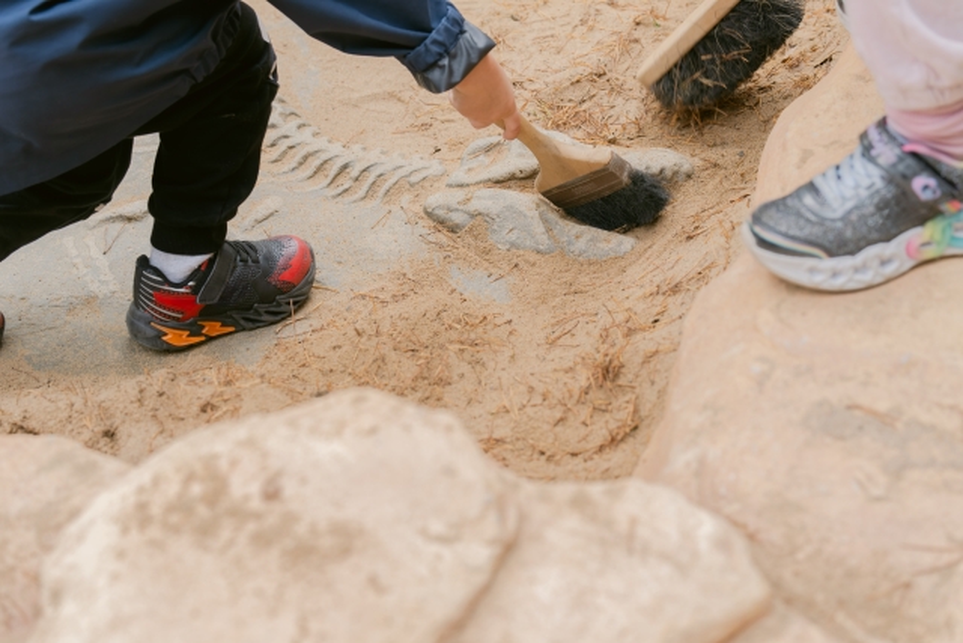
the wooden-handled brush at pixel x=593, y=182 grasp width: 0.08m
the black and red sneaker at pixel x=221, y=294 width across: 0.08m
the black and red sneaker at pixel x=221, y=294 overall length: 0.20m
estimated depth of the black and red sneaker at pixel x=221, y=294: 1.30m
